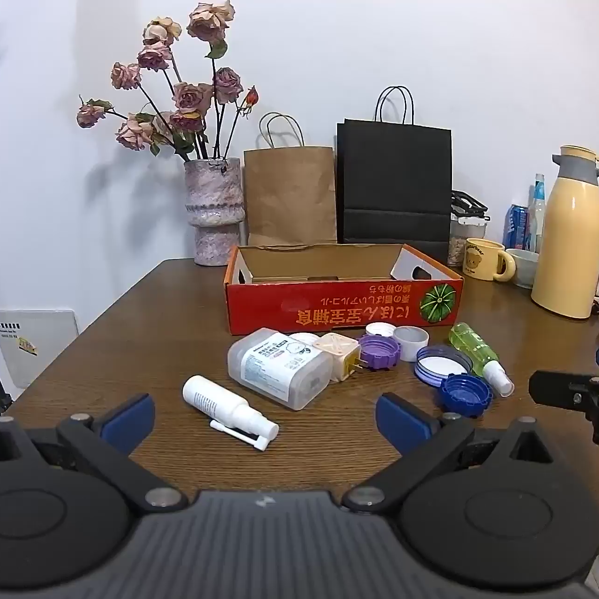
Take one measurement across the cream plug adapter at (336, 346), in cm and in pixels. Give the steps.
True size: about 5.1 cm
Edge pixels: (329, 332), (351, 373)
Size in the image = sqrt((351 - 329)^2 + (373 - 332)^2) = 47 px
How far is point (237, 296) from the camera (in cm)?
43.2
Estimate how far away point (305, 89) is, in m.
0.71
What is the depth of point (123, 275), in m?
0.93
